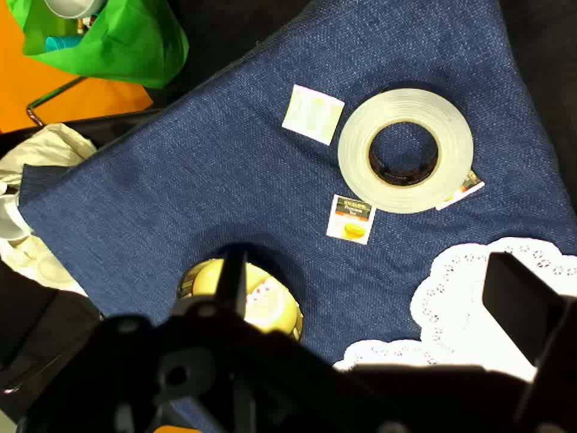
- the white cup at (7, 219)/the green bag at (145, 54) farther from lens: the green bag
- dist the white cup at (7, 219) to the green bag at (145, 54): 0.558 m
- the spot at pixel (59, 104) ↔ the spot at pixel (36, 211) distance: 0.855 m
